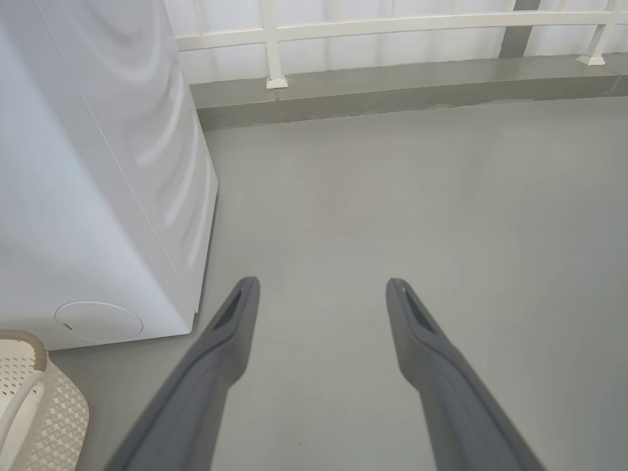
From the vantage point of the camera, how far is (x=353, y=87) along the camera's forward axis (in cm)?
109.4

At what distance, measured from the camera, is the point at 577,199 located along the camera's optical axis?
28.36 inches

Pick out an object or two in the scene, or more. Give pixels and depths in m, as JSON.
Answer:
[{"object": "white railing", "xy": [418, 22], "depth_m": 1.065}, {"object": "raised kerb", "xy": [418, 98], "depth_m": 1.086}]

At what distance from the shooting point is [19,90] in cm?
24.6

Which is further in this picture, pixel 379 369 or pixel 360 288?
pixel 360 288

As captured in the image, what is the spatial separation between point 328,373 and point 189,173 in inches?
16.81

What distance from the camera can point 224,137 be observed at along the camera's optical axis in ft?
3.448

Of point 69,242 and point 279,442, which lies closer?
point 69,242

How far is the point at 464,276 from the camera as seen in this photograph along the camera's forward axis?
57.8 cm

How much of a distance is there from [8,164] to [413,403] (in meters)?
0.518

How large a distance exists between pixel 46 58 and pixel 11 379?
1.450 feet

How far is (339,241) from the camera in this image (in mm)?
662

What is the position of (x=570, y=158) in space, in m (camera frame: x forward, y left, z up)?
(0.845, -0.669, 0.201)

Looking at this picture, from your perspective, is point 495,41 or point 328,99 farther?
point 495,41

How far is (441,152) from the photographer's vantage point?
0.901m

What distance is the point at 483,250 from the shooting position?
0.622m

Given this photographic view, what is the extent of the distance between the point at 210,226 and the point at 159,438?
2.231ft

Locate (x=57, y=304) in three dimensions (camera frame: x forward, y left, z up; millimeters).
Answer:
(405, 335, -90)
